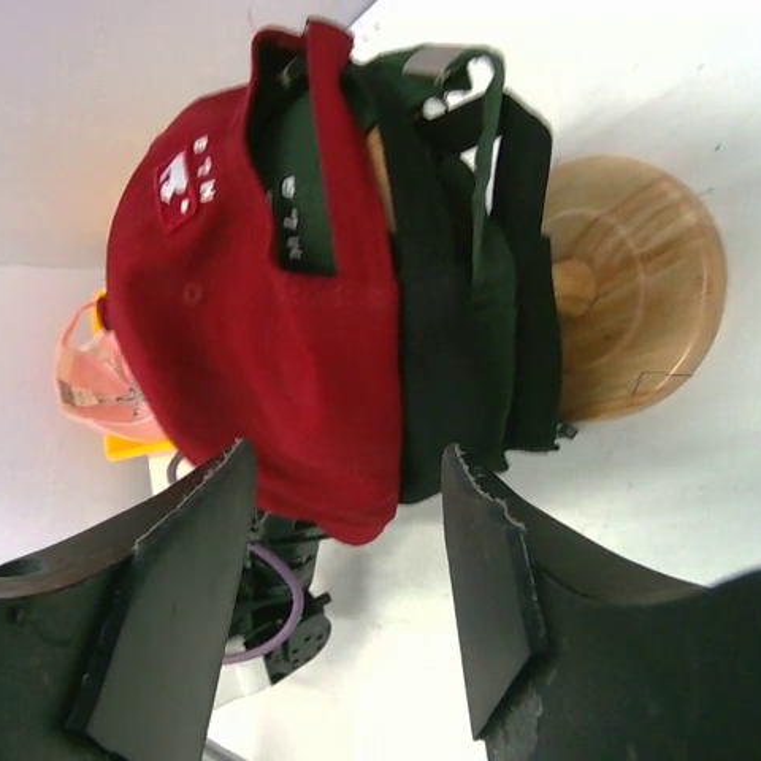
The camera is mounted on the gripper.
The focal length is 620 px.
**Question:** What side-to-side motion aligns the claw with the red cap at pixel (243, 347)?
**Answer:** left 4.0 cm

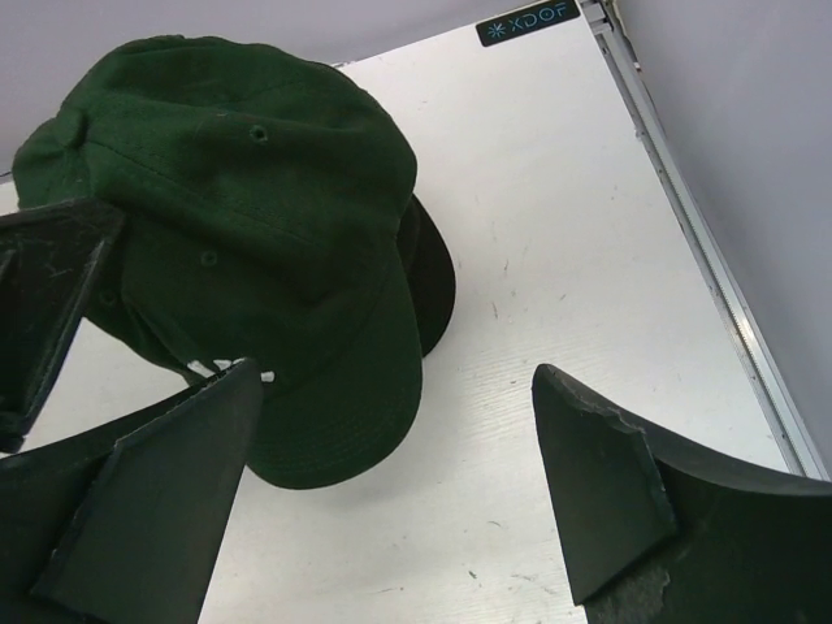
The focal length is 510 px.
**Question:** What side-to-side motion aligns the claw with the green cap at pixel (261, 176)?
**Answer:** left 5.6 cm

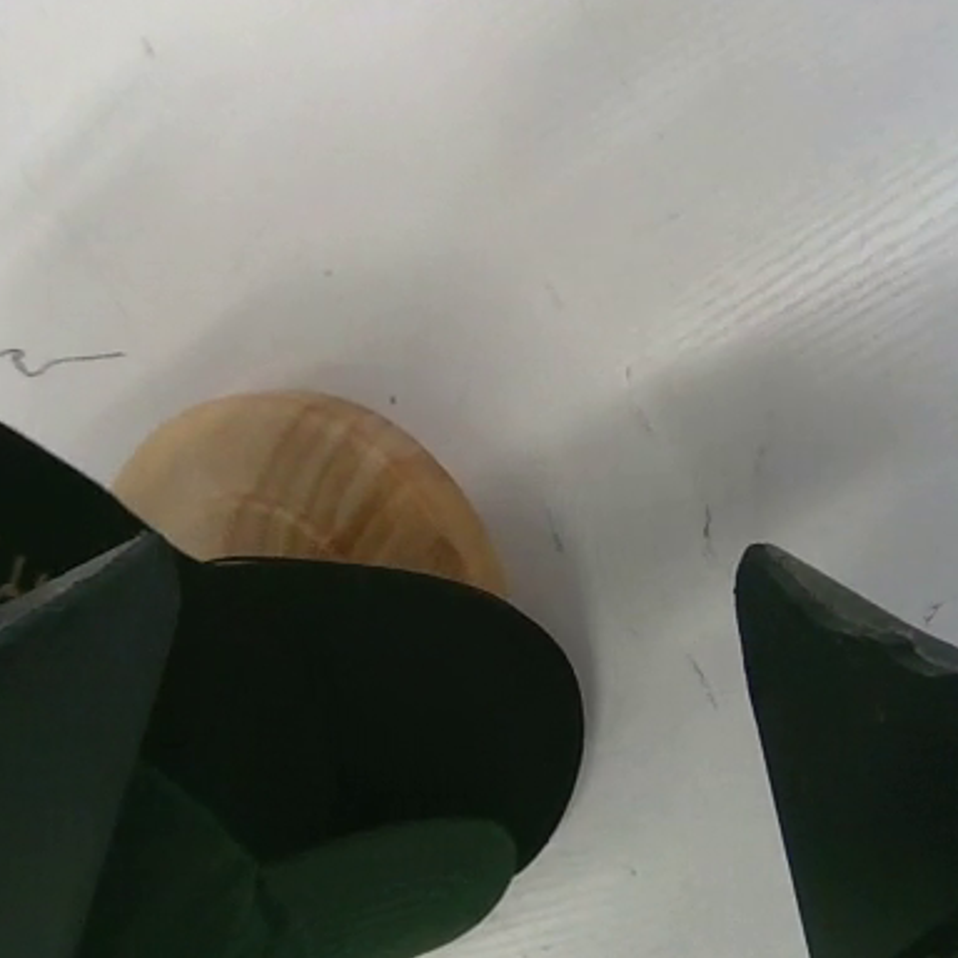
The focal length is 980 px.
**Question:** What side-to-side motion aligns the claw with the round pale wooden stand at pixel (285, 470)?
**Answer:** left 5.8 cm

